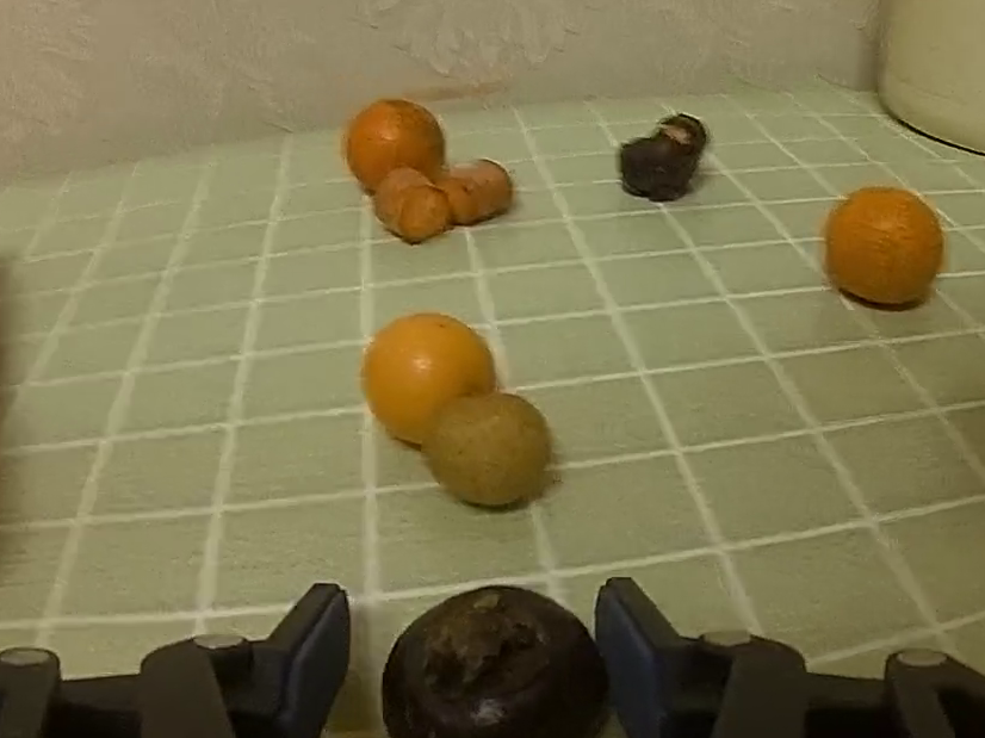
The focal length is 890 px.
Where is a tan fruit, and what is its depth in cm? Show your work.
Pixel: (487, 448)
Endpoints: (421, 450), (552, 450)
Apparent span = 552 - 421 = 131 px
Physical span ≈ 2.9 cm
Depth = focal length × physical span / apparent span = 890 × 2.9 / 131 = 19.7 cm
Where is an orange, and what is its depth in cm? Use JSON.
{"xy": [426, 377], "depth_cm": 20.8}
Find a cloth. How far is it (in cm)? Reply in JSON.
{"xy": [855, 490], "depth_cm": 19.8}
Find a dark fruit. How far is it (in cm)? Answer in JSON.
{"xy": [494, 704], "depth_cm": 12.7}
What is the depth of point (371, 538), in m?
0.20
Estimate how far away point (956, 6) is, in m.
0.34
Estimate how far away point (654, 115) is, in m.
0.42
